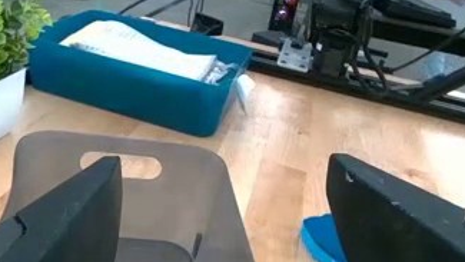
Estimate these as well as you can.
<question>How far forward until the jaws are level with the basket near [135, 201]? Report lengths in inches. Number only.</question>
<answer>7.5</answer>
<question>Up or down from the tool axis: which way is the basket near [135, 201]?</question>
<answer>down</answer>
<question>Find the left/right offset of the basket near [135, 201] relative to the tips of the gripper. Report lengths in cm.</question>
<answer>left: 4.3</answer>
